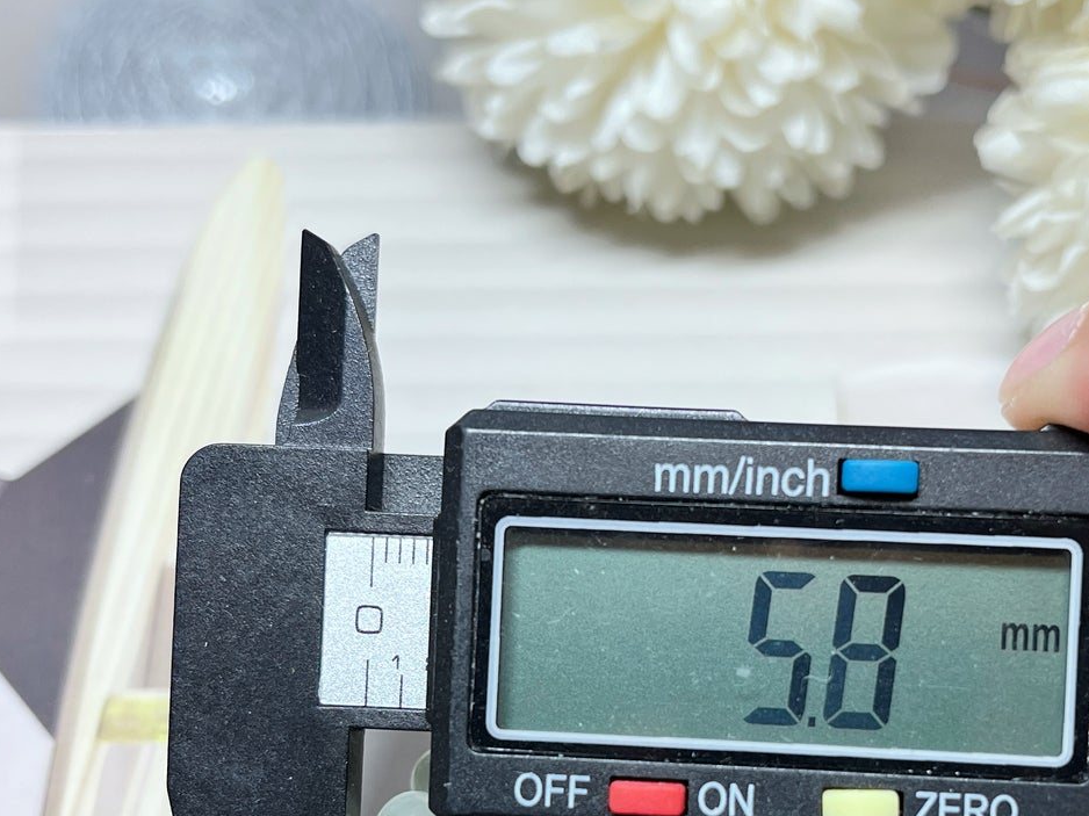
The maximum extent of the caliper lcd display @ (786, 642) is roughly 4.2 cm.
